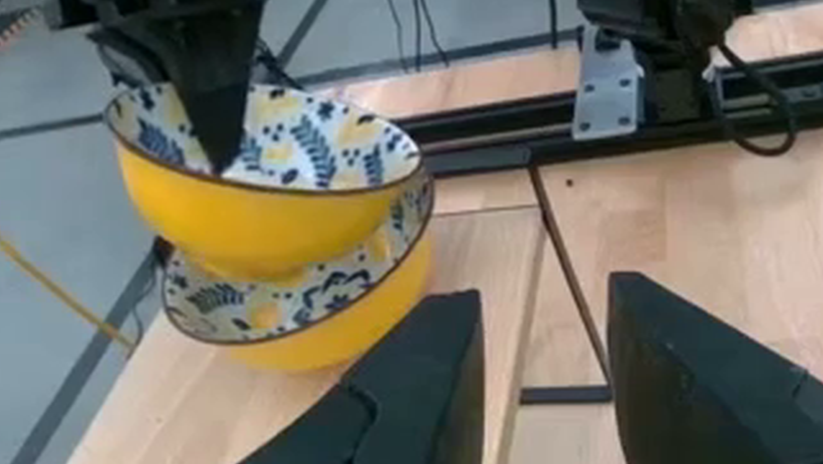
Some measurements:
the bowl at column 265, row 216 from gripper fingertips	0.19 metres
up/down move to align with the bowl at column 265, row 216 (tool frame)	down by 0.06 metres
